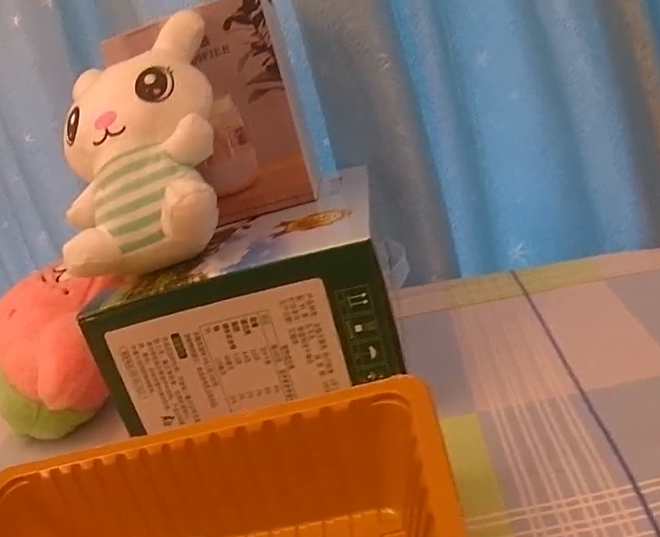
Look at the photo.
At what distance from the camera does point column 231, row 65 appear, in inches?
18.2 in
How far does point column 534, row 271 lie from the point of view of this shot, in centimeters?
57.9 cm
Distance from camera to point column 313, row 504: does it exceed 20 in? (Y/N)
N
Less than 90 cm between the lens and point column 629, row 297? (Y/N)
Y
